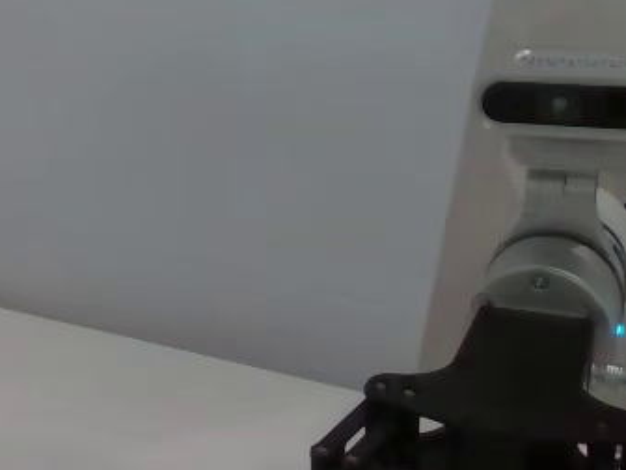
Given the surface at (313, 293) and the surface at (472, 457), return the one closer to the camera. surface at (472, 457)
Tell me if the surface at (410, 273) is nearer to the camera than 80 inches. yes
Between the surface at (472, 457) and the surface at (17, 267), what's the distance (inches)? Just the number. 22.7
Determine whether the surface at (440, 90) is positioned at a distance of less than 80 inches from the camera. yes
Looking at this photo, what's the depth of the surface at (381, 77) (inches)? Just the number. 33.7
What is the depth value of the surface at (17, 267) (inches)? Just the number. 35.4
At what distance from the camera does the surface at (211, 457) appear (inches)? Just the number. 27.1
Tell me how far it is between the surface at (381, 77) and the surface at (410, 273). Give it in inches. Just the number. 6.0
